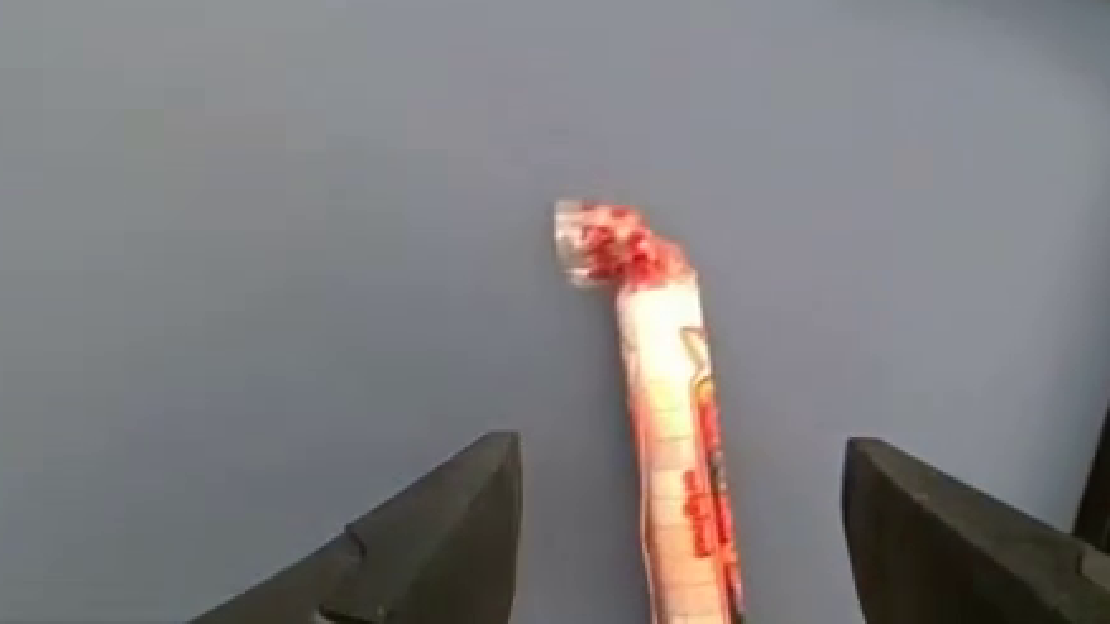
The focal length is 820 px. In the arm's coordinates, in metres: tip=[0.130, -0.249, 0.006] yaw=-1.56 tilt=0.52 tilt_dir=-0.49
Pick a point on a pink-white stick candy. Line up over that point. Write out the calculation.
Pink-white stick candy: pixel (689, 473)
Spot straight below the gripper: (678, 460)
Error right in the picture ≈ 0.002 m
Error up in the picture ≈ -0.001 m
Picture right, in the arm's axes = (cos(yaw), sin(yaw)) = (cos(-1.56), sin(-1.56)) = (0.011, -1.000)
Picture up, in the arm's axes = (-sin(yaw), cos(yaw)) = (1.000, 0.011)
Move = error right × picture right + error up × picture up = 0.002 × (0.011, -1.000) + (-0.001) × (1.000, 0.011) = (-0.001, -0.002) m
New position = tip + move = (0.130, -0.249) + (-0.001, -0.002) = (0.129, -0.251) m
Distance to move = √((-0.001)² + (-0.002)²) = 0.002 m
Already lined up (within 0.02 m)? 0.002 < 0.02, so yes
